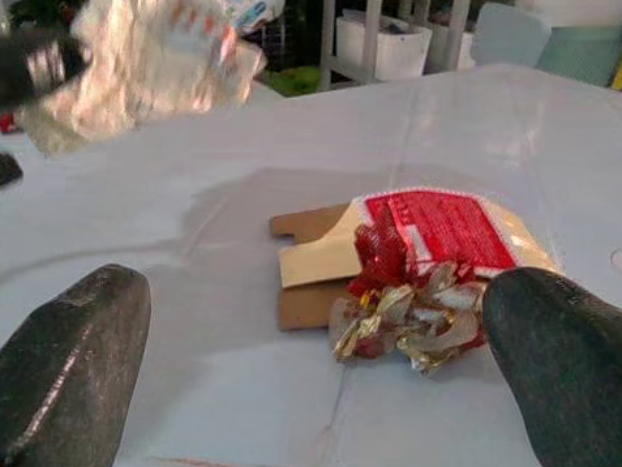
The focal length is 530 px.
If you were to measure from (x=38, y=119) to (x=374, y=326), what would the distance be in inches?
7.65

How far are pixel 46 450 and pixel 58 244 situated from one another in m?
0.294

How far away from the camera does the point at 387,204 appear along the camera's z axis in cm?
33.4

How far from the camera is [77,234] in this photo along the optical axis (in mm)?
333

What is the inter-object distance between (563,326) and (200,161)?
1.296 feet

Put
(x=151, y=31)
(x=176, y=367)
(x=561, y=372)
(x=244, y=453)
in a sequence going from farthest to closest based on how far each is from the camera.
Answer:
(x=151, y=31), (x=176, y=367), (x=244, y=453), (x=561, y=372)

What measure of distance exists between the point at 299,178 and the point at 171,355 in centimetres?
21.5

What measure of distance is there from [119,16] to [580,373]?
0.903 feet

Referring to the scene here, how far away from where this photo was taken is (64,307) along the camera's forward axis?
0.241 ft

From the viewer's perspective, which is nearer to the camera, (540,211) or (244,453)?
(244,453)

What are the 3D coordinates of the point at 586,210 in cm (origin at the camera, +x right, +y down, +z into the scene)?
(20.8, -1.7, 41.4)

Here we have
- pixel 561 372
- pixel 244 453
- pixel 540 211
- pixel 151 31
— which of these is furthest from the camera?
pixel 540 211

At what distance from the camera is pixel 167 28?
287 mm

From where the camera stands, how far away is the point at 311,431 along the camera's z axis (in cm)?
21.6

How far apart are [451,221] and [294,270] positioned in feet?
0.329

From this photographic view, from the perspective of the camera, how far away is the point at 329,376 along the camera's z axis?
24.3 cm

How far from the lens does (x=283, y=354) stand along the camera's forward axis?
25.3 cm

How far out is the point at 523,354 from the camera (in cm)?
8.9

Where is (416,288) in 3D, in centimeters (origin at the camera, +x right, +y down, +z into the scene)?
(4.7, 2.5, 24.0)

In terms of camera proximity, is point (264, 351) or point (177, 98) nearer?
point (264, 351)

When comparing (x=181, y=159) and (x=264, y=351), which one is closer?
(x=264, y=351)

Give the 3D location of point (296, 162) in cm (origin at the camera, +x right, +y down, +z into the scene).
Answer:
(-1.3, -6.1, 45.4)

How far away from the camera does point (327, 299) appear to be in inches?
10.72
